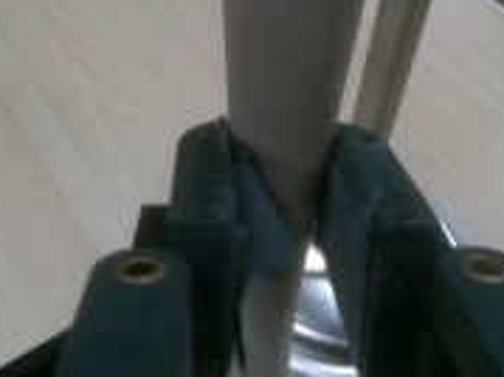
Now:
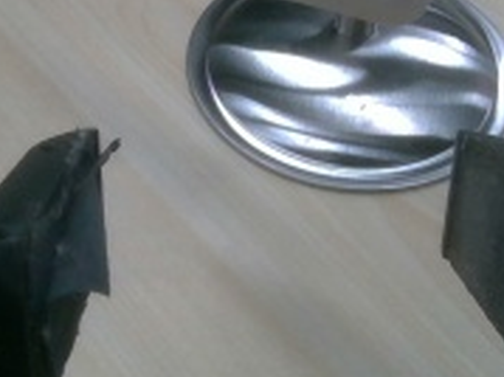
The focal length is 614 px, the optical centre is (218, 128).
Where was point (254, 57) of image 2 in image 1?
hidden
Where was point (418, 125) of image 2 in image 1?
hidden
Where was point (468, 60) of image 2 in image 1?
hidden
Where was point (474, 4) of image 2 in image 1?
[450, 218]
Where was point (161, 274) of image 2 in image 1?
out of view
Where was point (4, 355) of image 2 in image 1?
on the gripper
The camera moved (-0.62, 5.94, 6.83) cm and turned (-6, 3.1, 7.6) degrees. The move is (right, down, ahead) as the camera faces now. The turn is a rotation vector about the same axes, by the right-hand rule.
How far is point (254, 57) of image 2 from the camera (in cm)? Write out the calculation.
In image 1: hidden, so can't triangulate
Depth by eye ≈ 27.3 cm
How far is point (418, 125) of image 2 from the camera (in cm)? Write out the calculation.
In image 1: hidden, so can't triangulate
Depth by eye ≈ 25.1 cm
